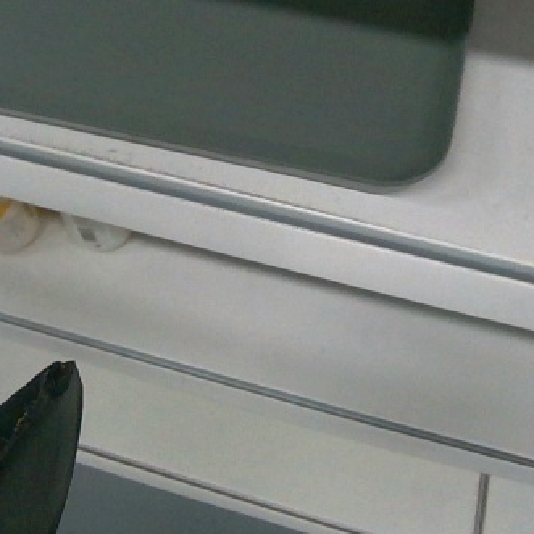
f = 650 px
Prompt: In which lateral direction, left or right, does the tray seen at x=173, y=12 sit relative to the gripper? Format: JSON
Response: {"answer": "left"}

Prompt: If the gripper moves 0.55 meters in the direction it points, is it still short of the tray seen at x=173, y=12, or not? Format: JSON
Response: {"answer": false}

